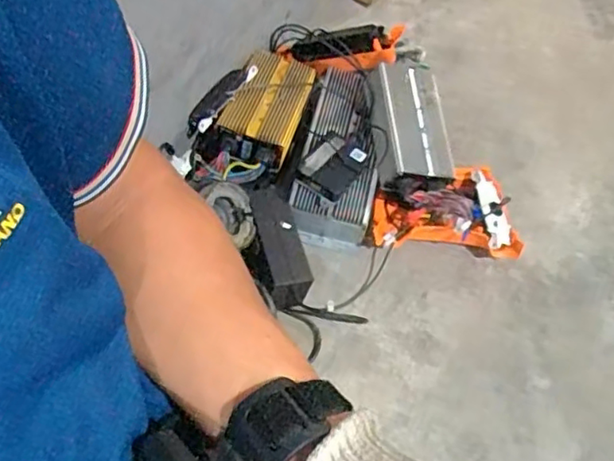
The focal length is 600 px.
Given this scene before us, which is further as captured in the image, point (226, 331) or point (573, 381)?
point (573, 381)

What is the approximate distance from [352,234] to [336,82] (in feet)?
0.967

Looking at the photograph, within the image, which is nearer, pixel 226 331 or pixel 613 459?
pixel 226 331

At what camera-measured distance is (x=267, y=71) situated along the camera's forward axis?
1.060m

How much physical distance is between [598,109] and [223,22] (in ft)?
2.532

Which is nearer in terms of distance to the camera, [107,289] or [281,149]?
[107,289]

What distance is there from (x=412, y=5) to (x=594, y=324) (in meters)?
0.802

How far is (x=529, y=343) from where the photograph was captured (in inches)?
38.79

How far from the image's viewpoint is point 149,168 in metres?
0.343

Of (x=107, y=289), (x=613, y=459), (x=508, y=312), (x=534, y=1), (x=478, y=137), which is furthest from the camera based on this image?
(x=534, y=1)

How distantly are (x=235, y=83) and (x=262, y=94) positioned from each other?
0.172ft

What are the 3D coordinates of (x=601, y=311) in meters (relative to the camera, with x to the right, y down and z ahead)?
(0.499, 0.138, 1.013)

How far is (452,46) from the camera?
1290 mm

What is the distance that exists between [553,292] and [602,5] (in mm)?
728

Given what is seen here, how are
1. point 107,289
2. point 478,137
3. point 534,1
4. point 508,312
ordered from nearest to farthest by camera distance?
1. point 107,289
2. point 508,312
3. point 478,137
4. point 534,1

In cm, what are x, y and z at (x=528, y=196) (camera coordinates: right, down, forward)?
(41.9, -6.4, 113.0)

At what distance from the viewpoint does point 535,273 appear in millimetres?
1039

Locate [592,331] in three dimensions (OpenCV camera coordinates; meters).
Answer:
(0.477, 0.168, 1.000)

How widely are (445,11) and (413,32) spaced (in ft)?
0.344

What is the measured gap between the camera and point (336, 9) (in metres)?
1.335

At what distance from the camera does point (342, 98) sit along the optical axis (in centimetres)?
108.9

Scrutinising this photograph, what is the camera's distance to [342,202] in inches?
38.58

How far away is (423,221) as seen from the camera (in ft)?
3.227
